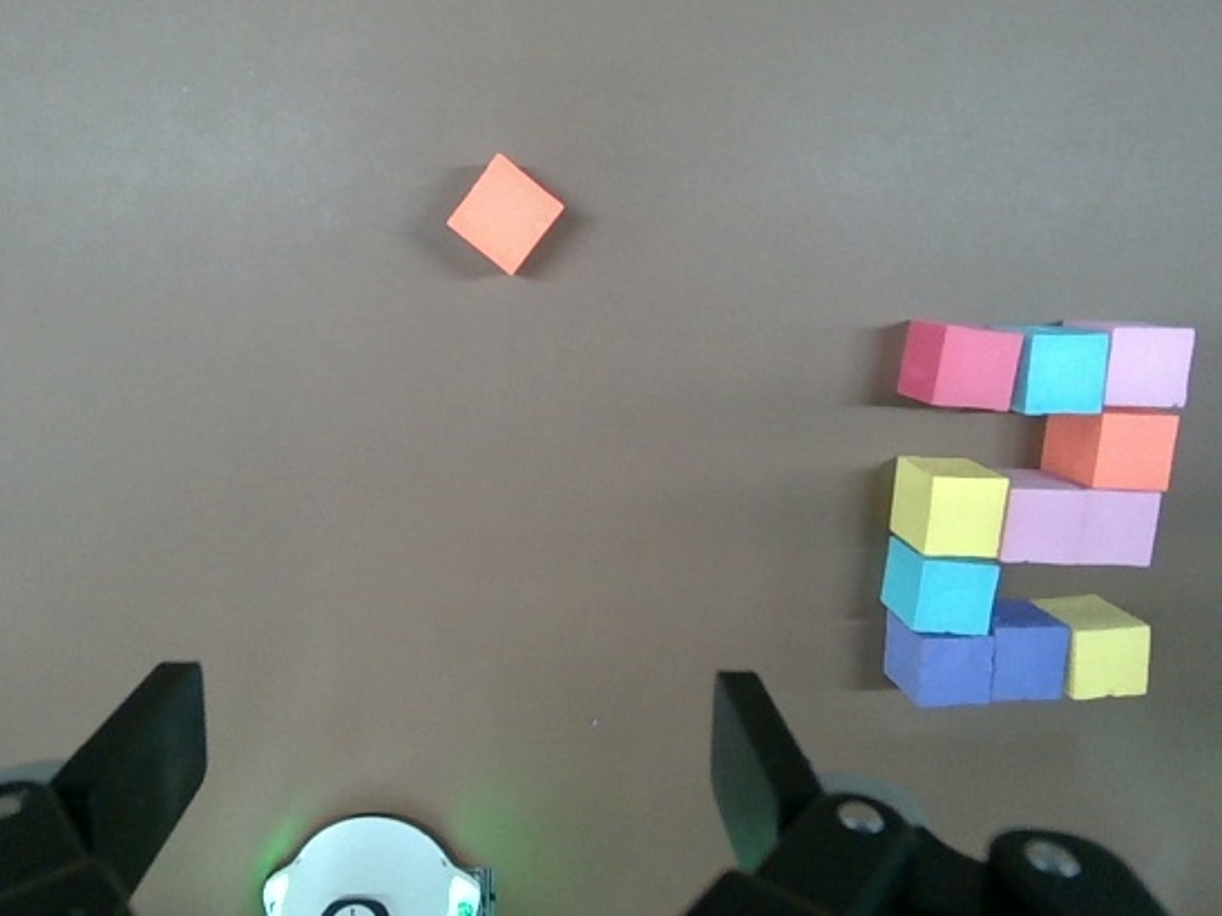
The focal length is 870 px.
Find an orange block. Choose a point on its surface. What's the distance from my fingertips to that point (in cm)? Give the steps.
Where the fingertips would meet: at (459, 716), depth ~ 16.4 cm
Orange block: at (1120, 447), depth ~ 64.7 cm
Forward = object depth - fingertip depth = 64.7 - 16.4 = 48.3 cm
Right of the fingertips ~ 46.7 cm
Down from the fingertips ~ -1.8 cm
Distance = sqrt(forward**2 + right**2 + down**2) = sqrt(48.3**2 + 46.7**2 + (-1.8)**2) = 67.2 cm
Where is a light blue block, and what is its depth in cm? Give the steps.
Pixel: (937, 593)
Edge pixels: (929, 632), (945, 557)
Size in the image = sqrt((945 - 929)**2 + (632 - 557)**2) = 77 px
Actual size ~ 6.1 cm
Distance from the camera = focal length * actual size / size in the image = 870 * 6.1 / 77 = 68.9 cm
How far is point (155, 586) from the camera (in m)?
0.712
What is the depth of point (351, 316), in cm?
67.9
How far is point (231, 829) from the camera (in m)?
0.750
